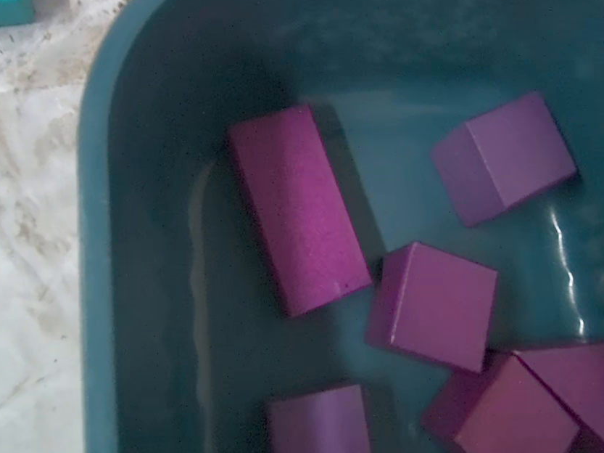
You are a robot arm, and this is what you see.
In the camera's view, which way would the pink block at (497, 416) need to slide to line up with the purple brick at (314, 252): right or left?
left
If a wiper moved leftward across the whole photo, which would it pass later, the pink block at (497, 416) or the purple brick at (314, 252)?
the purple brick
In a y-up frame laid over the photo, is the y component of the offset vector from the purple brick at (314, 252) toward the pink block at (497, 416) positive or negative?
negative
